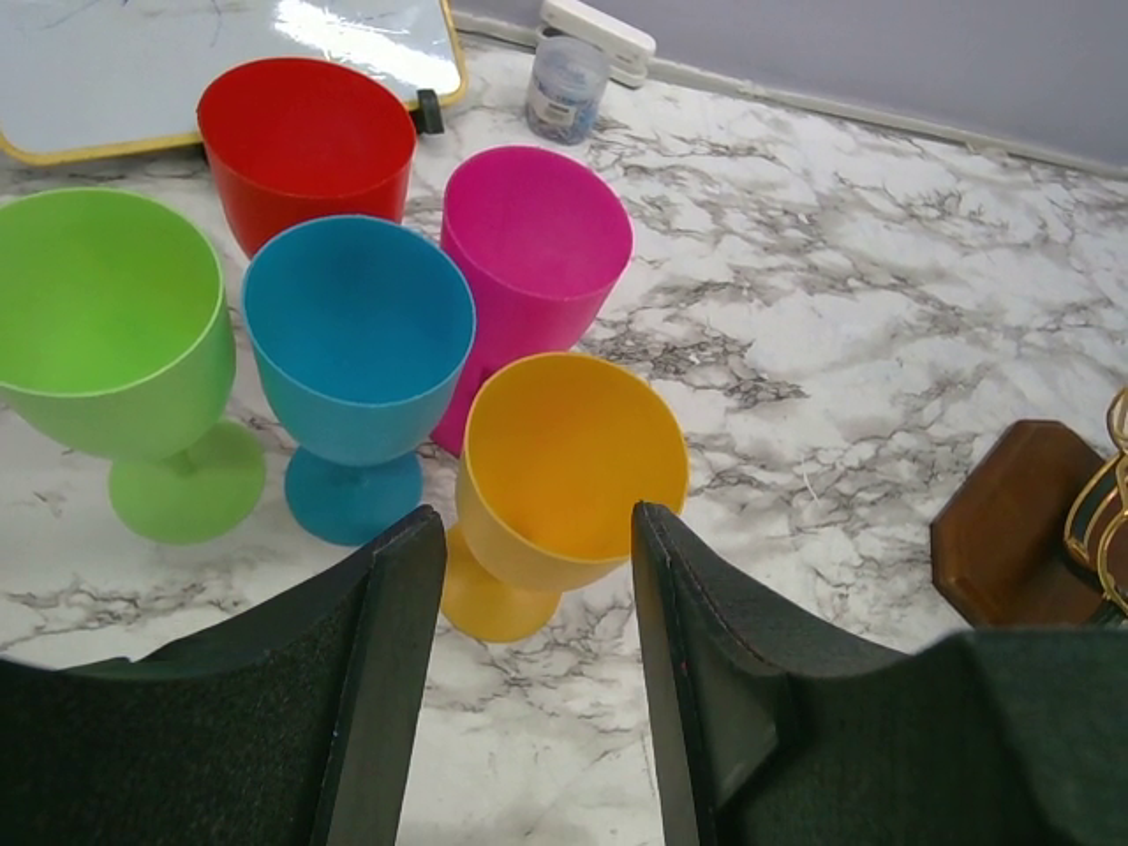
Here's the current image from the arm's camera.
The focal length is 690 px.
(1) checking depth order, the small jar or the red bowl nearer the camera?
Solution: The red bowl
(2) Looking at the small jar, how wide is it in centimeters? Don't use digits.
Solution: Five centimetres
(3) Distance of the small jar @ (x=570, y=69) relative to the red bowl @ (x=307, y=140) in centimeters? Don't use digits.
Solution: Twenty-eight centimetres
